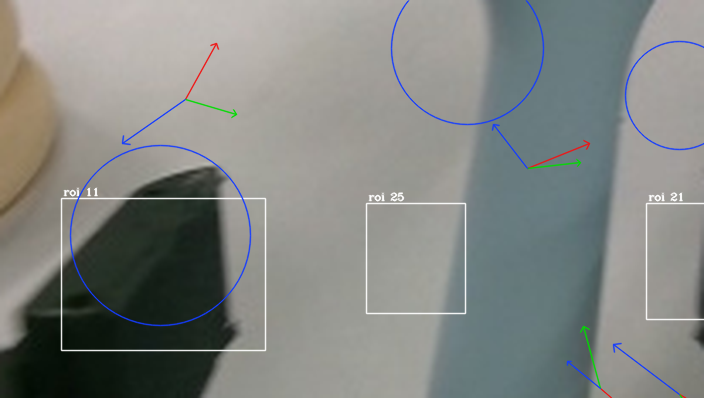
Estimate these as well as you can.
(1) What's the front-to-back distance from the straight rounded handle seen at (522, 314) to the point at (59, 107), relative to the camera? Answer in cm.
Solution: 18.1 cm
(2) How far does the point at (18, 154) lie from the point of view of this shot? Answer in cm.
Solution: 24.8 cm
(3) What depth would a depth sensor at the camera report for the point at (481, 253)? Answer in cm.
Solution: 11.6 cm
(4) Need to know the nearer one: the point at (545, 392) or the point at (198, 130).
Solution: the point at (545, 392)
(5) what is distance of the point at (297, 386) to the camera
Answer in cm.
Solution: 20.9 cm
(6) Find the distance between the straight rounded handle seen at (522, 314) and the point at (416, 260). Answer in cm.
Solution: 11.9 cm
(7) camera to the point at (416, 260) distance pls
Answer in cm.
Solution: 23.4 cm
